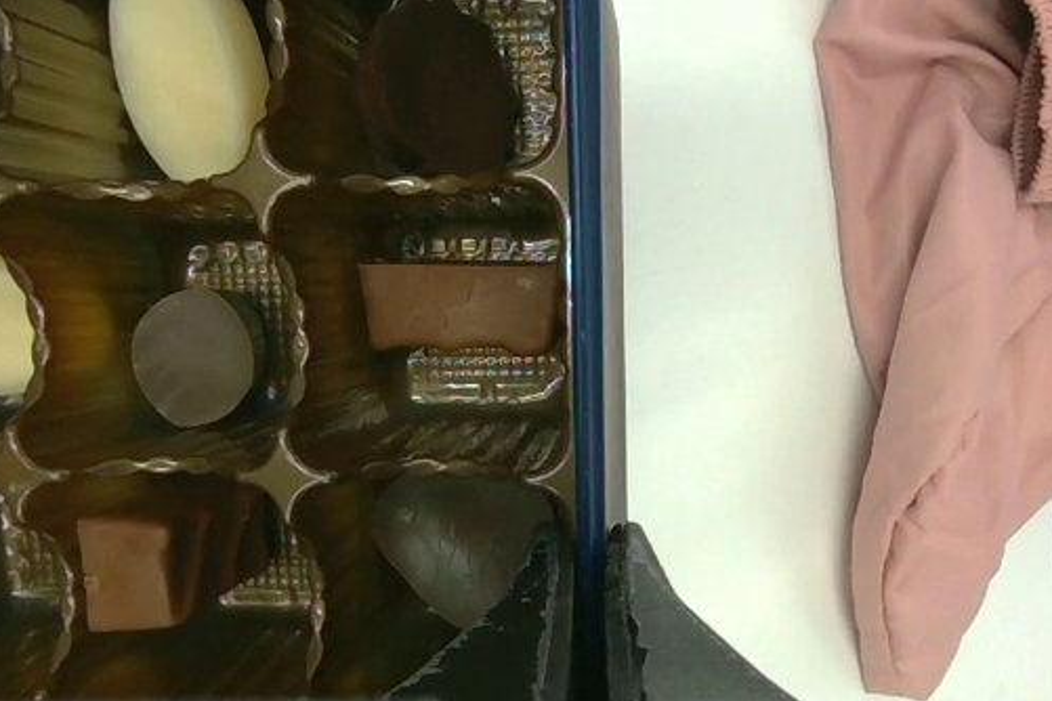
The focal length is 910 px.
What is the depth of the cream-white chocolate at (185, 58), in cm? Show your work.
Physical size ≈ 2.5 cm
Endpoints: (116, 76), (258, 41)
Size in the image = √((258 − 116)² + (76 − 41)²) = 146 px
Depth = focal length × physical size ÷ size in the image = 910 × 2.5 ÷ 146 = 15.6 cm
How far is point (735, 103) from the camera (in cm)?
36.9
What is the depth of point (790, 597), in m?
0.421
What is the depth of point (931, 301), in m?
0.385
